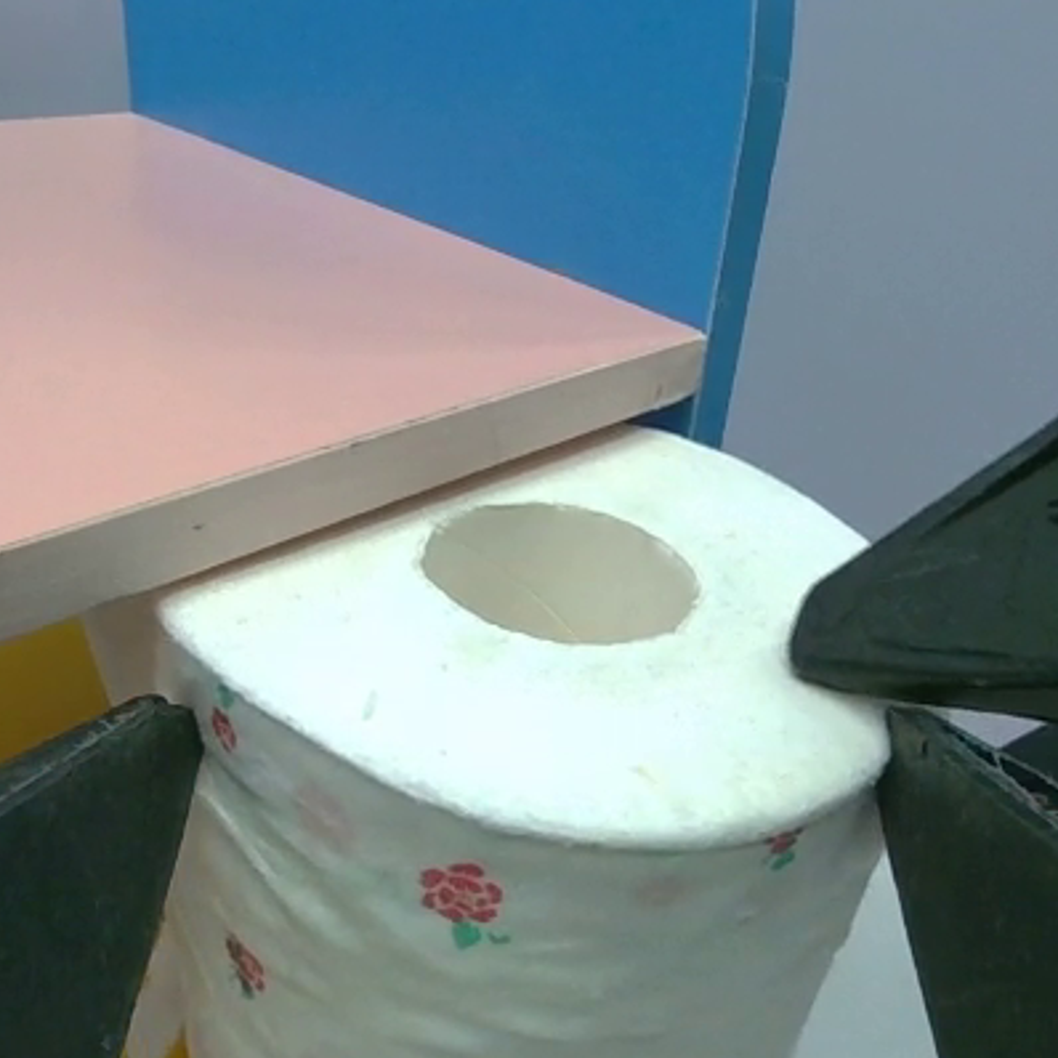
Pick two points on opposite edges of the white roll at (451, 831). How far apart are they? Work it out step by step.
True size ≈ 8.6 cm
Edge pixels: (187, 840), (872, 817)
Size in pixels = sqrt((872 - 187)^2 + (840 - 817)^2) = 685 px
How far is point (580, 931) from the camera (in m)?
0.127
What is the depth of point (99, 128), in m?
0.292
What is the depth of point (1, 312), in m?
0.179
